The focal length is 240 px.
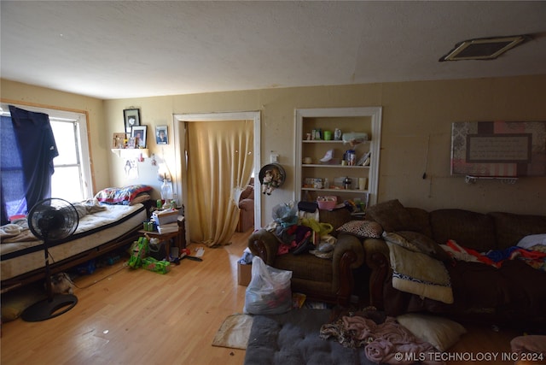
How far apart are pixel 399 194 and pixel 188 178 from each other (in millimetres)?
2932

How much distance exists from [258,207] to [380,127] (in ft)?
5.91

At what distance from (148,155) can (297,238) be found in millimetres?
2599

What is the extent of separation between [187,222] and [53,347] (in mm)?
1977

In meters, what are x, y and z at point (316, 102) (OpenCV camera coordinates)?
(0.52, -0.97, 2.90)

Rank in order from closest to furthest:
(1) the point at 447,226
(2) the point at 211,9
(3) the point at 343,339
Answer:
(2) the point at 211,9, (3) the point at 343,339, (1) the point at 447,226

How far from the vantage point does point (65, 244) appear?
8.08 feet

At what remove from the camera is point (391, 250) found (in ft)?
6.82

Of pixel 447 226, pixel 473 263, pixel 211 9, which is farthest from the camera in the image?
pixel 447 226

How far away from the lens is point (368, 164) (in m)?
2.85

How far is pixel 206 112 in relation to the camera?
10.8 ft

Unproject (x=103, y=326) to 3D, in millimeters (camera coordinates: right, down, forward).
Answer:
(-1431, 1218, 2023)

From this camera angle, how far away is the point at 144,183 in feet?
12.2

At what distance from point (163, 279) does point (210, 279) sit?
0.53 m

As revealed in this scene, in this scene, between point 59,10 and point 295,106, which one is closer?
point 59,10

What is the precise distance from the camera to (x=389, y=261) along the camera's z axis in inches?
81.2

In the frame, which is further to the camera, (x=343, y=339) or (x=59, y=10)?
(x=343, y=339)

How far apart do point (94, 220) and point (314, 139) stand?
9.31 feet

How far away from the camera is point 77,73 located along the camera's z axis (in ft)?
8.02

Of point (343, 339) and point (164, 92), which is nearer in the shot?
point (343, 339)

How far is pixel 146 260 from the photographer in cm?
300

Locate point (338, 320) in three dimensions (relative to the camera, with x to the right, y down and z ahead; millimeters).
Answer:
(555, 1167, 2035)

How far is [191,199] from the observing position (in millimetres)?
3725
